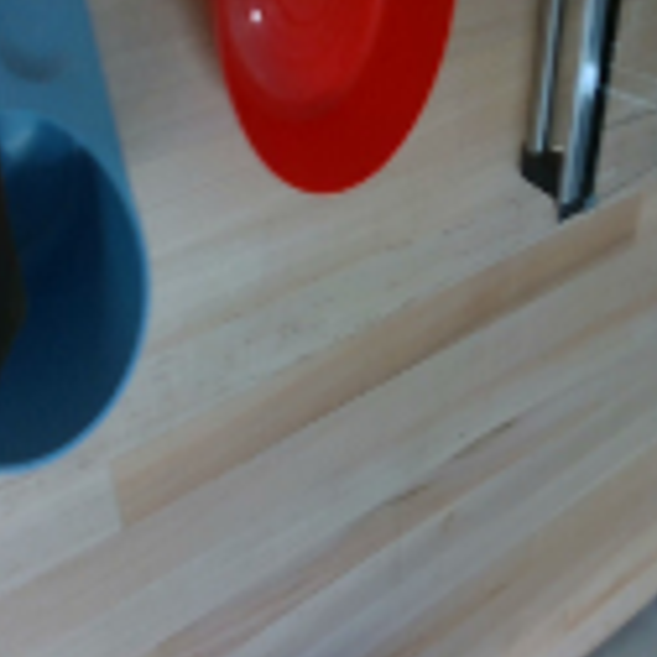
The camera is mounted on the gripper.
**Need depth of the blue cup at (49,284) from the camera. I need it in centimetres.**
28.0 centimetres

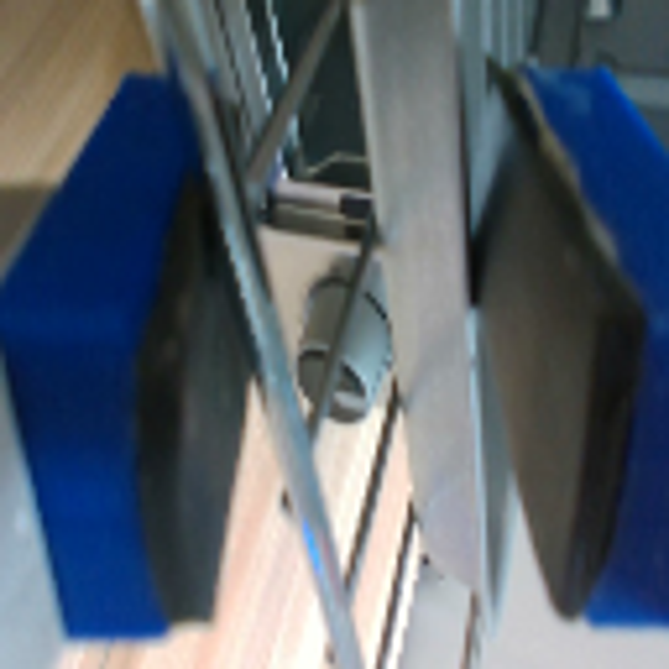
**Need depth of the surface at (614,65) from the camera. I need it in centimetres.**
21.2 centimetres

